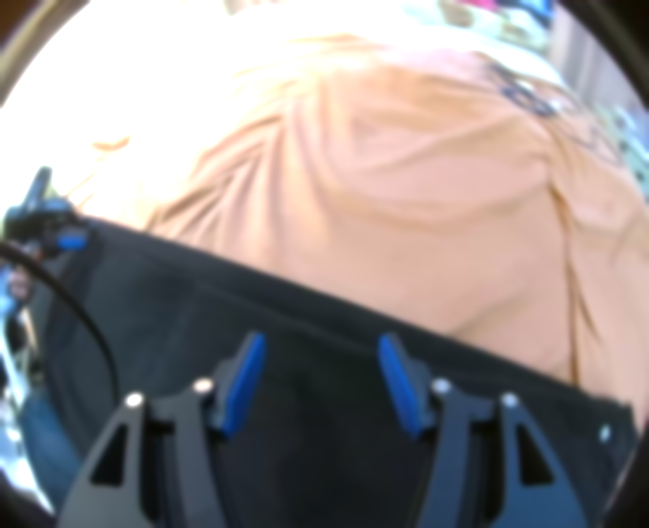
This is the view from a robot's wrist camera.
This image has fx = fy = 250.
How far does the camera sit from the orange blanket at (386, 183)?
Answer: ~9.3 inches.
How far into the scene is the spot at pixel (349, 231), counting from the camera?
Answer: ~8.7 inches.
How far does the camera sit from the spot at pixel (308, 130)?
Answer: ~11.5 inches.
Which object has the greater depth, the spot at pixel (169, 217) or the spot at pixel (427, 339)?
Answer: The spot at pixel (169, 217).
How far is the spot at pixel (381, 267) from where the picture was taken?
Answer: ~8.1 inches.
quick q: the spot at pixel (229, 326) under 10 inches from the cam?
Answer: Yes.
